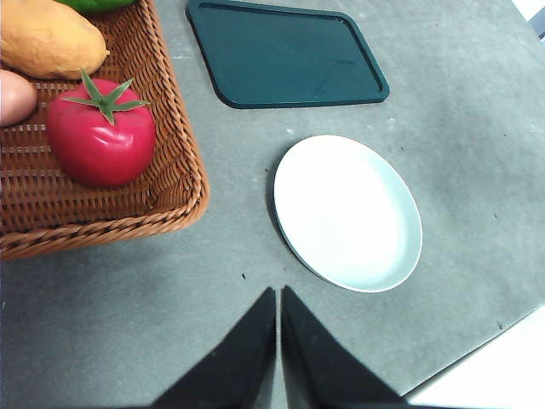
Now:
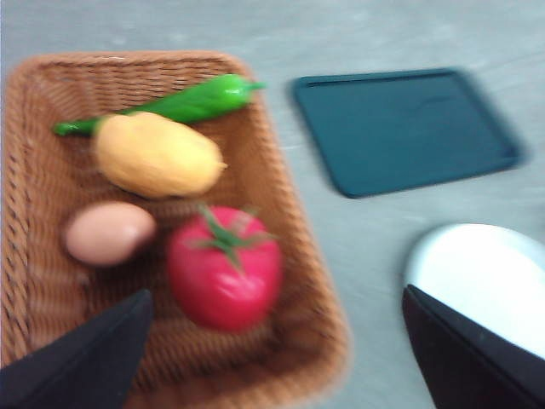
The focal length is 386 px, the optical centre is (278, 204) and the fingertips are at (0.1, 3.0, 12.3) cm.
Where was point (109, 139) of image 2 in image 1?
out of view
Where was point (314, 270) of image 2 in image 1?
[183, 140]
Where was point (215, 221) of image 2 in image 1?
[93, 86]
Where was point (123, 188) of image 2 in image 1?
[6, 63]
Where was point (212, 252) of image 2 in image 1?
[89, 109]
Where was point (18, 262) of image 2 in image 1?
out of view
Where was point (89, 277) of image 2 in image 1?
out of view
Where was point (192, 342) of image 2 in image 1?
[70, 198]
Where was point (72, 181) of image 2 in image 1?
out of view
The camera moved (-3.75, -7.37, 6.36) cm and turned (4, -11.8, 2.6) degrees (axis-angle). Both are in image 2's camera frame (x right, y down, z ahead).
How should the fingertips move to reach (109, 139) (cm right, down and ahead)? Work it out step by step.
Match in image 1: out of view, so can't triangulate
Depth by eye: about 28.8 cm
Right of the camera = (x - centre x) * depth / focal length = (109 - 278) * 28.8 / 386 = -12.6 cm
Down from the camera = (y - centre y) * depth / focal length = (139 - 204) * 28.8 / 386 = -4.8 cm
From the fingertips = (right, down, depth) - fingertips = (-12.6, -4.8, 28.8) - (0.1, 3.0, 12.3) = (-12.7, -7.8, 16.5) cm
Is that point where the fingertips would close? no
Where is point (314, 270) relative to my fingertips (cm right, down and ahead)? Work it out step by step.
Match in image 1: (183, 140)
Lens distortion: small
Without the rotation = (183, 140) rotated by (-4, 11.8, -2.6) degrees = (263, 171)
Parallax in y = 171 - 270 = -99 px
Pixels from centre = 171 - 204 = -33 px
Depth = (focal length * move down - pixels from centre * move ahead) / parallax = (386 * (-7.37) - (-33) * 6.36) / (-99) = (-2844.82 - (-209.88)) / (-99) = -2634.94 / (-99) = 26.6 cm
Right of the camera = (x - centre x) * depth / focal length = (314 - 278) * 26.6 / 386 = 2.5 cm
Down from the camera = (y - centre y) * depth / focal length = (270 - 204) * 26.6 / 386 = 4.5 cm
From the fingertips = (right, down, depth) - fingertips = (2.5, 4.5, 26.6) - (0.1, 3.0, 12.3) = (2.4, 1.5, 14.3) cm
Is that point where the fingertips would close? no
